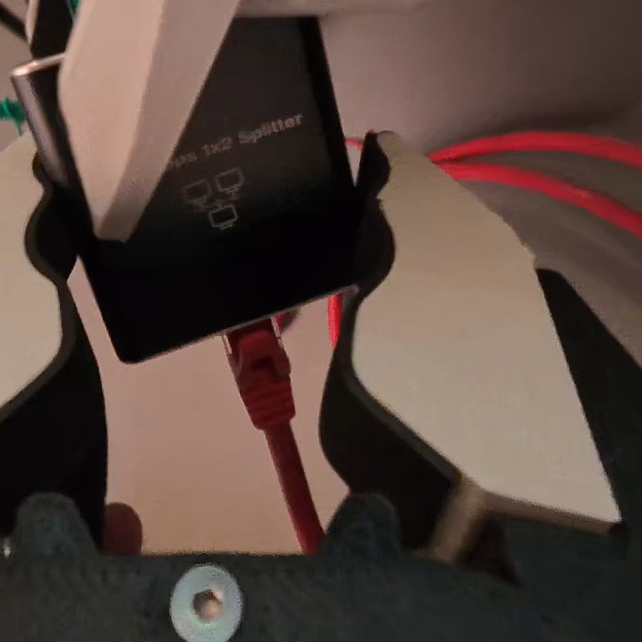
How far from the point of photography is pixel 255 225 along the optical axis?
4.29 inches

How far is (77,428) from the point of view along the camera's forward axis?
73mm

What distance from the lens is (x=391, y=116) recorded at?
221mm

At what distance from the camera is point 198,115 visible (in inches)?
3.77

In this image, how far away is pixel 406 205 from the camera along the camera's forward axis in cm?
10.3

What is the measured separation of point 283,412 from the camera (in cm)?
12.8

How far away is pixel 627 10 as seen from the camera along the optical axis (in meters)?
0.185

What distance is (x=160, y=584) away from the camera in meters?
0.055
